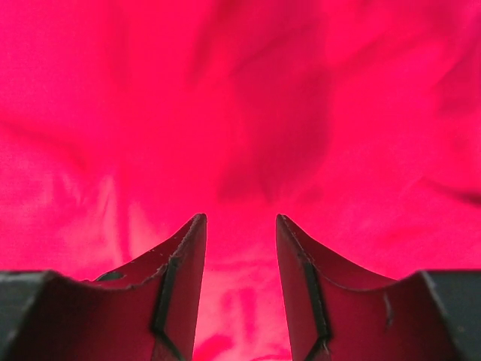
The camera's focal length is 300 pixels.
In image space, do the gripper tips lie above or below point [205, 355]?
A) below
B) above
B)

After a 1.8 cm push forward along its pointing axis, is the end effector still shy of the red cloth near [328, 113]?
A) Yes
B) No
A)

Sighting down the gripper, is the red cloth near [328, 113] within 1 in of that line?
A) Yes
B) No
B)

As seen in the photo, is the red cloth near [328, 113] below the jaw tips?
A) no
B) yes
A)

